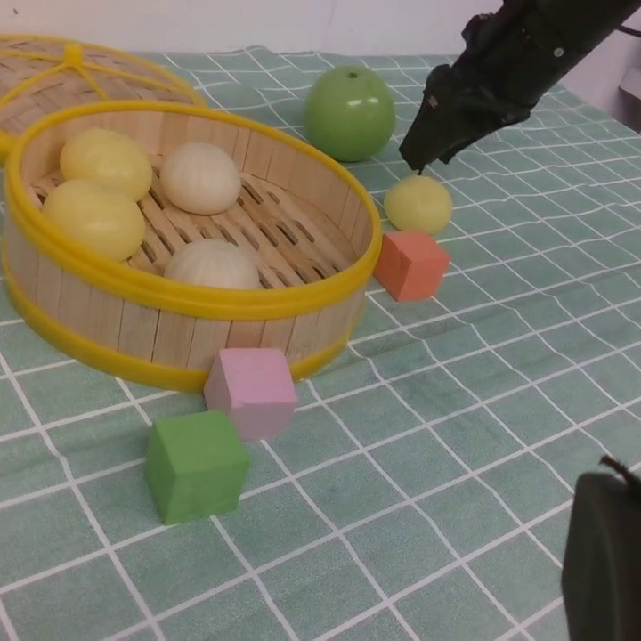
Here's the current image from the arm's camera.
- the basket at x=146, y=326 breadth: 19.7 cm
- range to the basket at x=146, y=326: 40.1 cm
